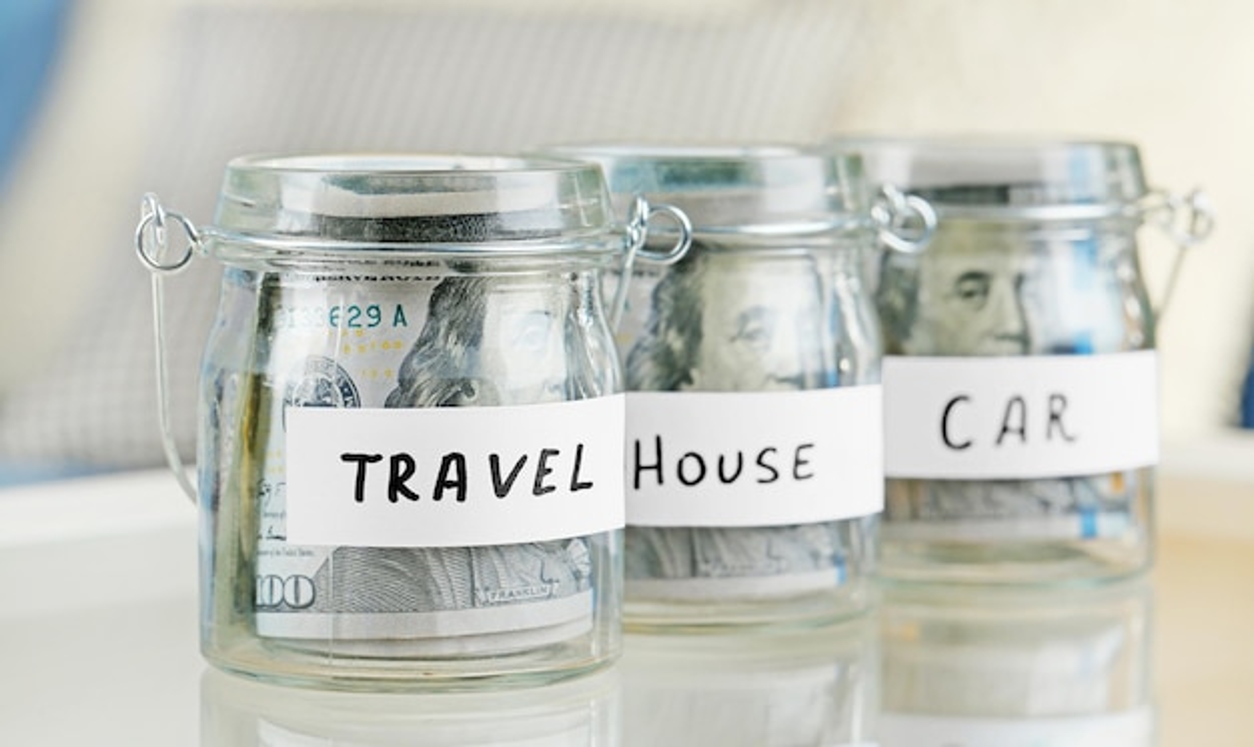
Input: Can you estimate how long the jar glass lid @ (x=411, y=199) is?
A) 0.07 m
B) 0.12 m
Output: A
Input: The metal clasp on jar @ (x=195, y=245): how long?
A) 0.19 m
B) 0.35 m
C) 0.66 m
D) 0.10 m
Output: D
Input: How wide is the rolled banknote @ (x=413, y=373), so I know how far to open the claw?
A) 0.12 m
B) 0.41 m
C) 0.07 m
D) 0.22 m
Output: C
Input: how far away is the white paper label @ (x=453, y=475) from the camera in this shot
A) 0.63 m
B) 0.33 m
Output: A
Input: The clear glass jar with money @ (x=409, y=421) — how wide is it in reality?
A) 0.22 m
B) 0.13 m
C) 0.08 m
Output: C
